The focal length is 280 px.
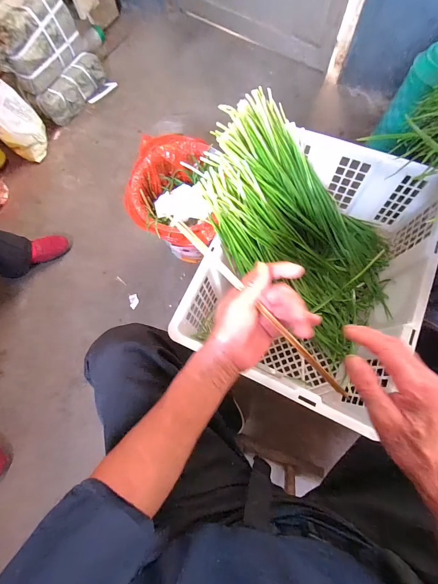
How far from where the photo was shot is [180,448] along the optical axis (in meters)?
0.316

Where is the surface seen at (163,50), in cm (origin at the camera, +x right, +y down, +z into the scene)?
(-22.5, -98.4, 112.6)

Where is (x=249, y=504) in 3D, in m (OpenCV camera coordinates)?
(0.037, 0.257, 0.333)

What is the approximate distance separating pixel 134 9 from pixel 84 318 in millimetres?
1363

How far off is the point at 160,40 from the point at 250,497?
1562 mm

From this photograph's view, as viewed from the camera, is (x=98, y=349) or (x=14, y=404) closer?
(x=98, y=349)

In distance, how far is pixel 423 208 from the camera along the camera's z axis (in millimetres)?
529

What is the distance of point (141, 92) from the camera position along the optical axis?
42.68 inches

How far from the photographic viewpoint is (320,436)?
0.717 meters

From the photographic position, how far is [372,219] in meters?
0.618

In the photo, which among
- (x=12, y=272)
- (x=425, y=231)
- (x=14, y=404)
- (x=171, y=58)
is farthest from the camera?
(x=171, y=58)

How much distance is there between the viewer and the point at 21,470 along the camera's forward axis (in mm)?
745

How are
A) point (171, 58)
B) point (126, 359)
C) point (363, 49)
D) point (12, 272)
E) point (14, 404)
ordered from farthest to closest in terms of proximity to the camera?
point (171, 58)
point (363, 49)
point (12, 272)
point (14, 404)
point (126, 359)

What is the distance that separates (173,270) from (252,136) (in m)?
0.574

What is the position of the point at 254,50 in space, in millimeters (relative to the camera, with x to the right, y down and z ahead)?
(152, -1032, 1179)

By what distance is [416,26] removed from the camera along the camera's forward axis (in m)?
0.816

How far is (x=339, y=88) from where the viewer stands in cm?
104.9

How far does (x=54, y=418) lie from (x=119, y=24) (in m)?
1.591

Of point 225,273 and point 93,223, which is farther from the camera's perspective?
point 93,223

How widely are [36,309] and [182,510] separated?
727 mm

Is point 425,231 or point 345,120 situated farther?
point 345,120

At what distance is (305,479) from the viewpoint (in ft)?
2.178

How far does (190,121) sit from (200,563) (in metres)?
1.225
